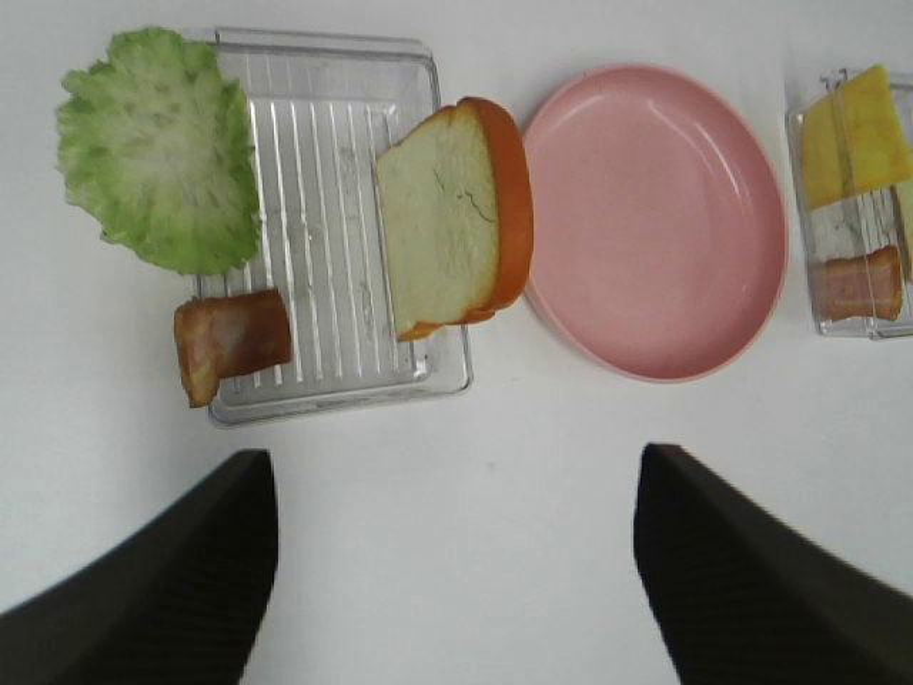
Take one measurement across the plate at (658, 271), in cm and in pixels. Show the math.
Physical span ≈ 20.5 cm
Opposite edges: (653, 68), (659, 380)
Span in the image = √((659 - 653)² + (380 - 68)²) = 312 px
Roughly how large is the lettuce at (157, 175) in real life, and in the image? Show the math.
Physical span ≈ 10.5 cm
Opposite edges: (141, 30), (168, 266)
Span in the image = √((168 - 141)² + (266 - 30)²) = 238 px
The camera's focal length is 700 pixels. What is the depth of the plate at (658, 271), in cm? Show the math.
Depth = focal length × physical span / span in the image = 700 × 20.5 / 312 = 46.0 cm
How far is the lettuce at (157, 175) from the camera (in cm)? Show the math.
Depth = focal length × physical span / span in the image = 700 × 10.5 / 238 = 30.9 cm
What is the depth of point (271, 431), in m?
0.378
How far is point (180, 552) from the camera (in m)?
0.084
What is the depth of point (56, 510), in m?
0.337
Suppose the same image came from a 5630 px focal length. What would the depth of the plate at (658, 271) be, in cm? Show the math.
Depth = focal length × physical span / span in the image = 5630 × 20.5 / 312 = 369.9 cm
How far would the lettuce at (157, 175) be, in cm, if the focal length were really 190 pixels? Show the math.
Depth = focal length × physical span / span in the image = 190 × 10.5 / 238 = 8.4 cm
